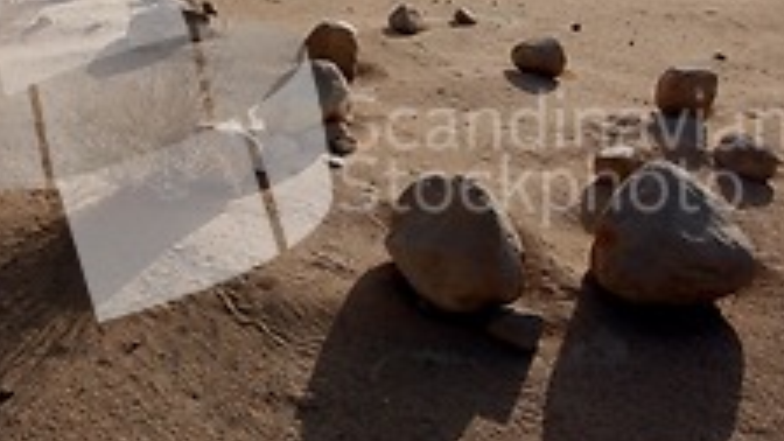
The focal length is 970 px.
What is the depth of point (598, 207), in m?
3.42
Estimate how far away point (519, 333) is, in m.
2.68
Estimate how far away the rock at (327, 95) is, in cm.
382.5
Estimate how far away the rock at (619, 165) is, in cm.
356.2
